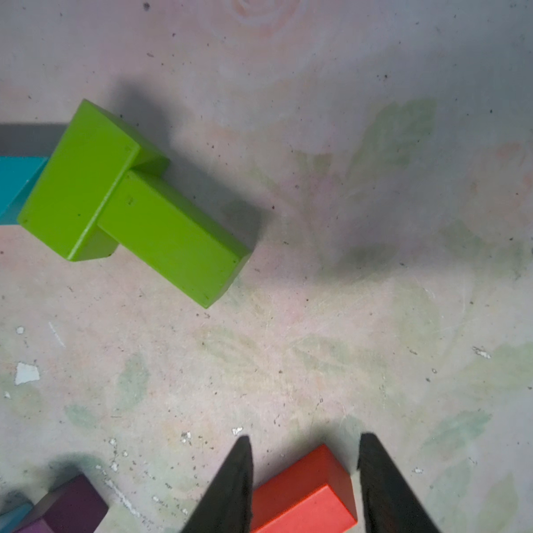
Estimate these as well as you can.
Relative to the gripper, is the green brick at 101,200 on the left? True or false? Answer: True
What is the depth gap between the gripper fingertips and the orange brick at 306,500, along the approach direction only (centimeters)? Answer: 2.8 cm along the approach axis.
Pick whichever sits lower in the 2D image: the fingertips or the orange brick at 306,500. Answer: In the 2D image, the orange brick at 306,500 appears lower than the fingertips.
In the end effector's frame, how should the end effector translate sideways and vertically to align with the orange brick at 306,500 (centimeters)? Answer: You'd move 0.4 cm to the right and 8.2 cm down.
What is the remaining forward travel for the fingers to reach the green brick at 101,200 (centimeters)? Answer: 6.9 cm.
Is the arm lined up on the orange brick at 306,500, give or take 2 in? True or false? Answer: False
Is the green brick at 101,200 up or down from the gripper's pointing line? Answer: In the end effector's frame, the vertical direction toward the green brick at 101,200 is up.
